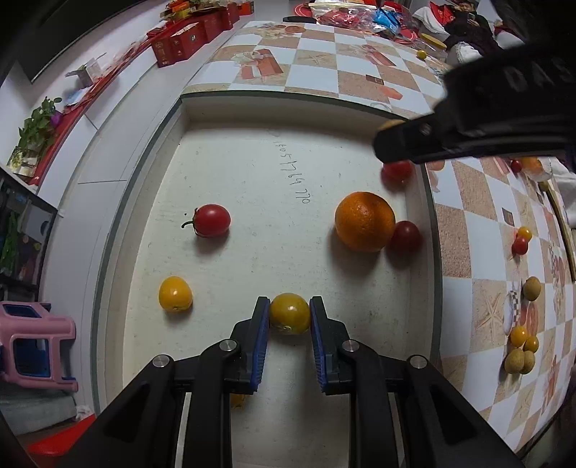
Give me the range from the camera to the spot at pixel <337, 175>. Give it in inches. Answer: Roughly 6.4 in from the viewpoint.
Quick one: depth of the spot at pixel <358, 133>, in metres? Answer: Estimated at 0.178 m.
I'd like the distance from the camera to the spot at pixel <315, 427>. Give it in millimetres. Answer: Its depth is about 110 mm.
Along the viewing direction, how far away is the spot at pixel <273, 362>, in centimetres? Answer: About 12.3 cm.
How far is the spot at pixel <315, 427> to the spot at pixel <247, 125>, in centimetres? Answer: About 24.5 cm.
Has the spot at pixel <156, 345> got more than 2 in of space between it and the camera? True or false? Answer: true
